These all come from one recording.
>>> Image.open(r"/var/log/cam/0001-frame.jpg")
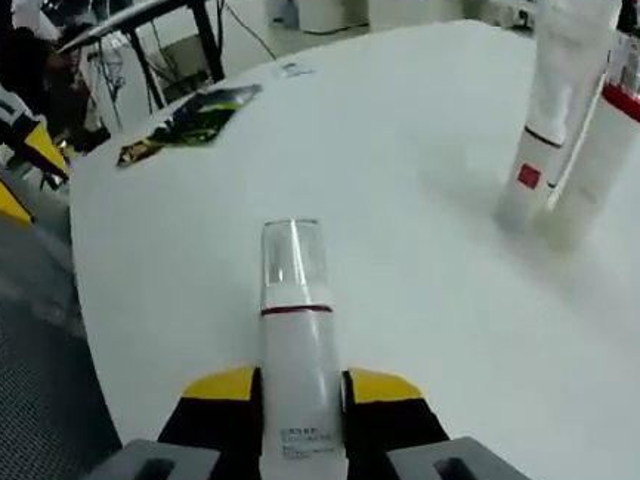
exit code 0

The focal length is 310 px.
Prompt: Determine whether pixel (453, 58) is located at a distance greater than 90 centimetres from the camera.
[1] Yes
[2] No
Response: 2

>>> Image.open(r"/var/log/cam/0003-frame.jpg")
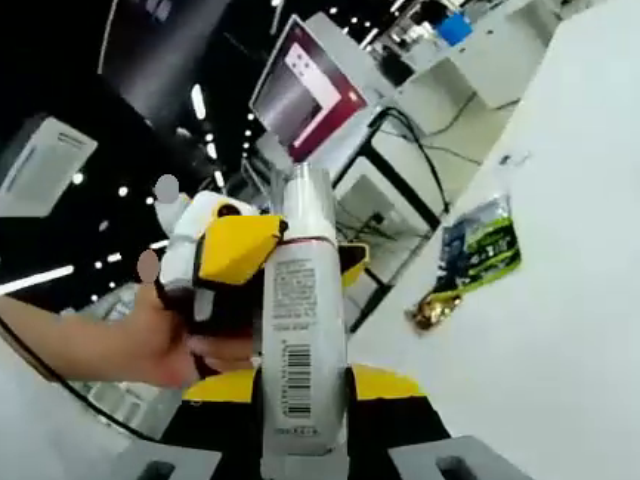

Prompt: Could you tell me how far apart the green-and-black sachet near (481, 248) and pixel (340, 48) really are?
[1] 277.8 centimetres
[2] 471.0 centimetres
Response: 2

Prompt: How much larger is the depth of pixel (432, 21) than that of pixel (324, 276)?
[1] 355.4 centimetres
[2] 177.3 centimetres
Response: 1

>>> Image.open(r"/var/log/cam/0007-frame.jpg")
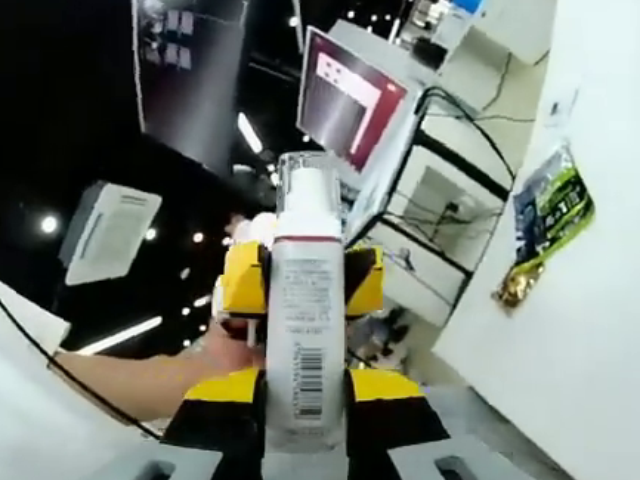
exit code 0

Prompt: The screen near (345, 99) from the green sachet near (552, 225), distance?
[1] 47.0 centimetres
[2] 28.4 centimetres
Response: 1

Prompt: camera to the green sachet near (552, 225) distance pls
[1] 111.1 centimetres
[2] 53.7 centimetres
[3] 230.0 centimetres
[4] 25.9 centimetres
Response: 4

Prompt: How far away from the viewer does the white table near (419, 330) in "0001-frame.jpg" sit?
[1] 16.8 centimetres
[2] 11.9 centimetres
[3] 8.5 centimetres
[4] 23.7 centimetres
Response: 1

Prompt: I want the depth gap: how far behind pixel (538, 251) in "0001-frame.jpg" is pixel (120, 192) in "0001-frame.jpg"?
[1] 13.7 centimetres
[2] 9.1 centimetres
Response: 2

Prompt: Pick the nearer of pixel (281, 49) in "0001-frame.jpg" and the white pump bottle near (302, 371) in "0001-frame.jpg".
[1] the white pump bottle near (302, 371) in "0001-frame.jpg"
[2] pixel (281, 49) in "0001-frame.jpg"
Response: 1

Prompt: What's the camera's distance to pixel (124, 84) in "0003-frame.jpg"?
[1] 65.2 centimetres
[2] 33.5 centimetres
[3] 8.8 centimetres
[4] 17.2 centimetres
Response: 1

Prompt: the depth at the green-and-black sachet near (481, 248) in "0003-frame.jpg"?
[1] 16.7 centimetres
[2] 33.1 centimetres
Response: 2

